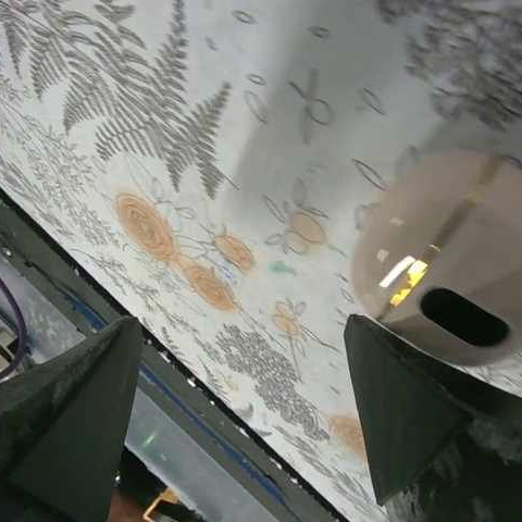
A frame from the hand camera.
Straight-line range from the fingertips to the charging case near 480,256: 3.1 in.
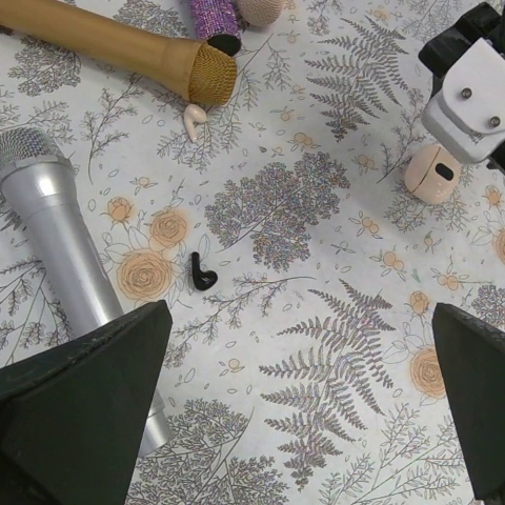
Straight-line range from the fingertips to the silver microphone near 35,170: 9.4 in.
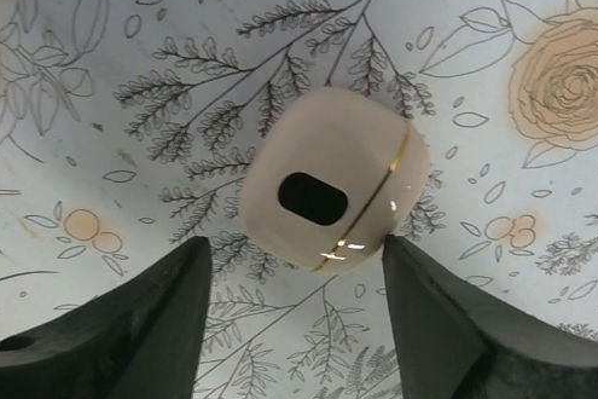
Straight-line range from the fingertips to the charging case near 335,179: 1.0 in.
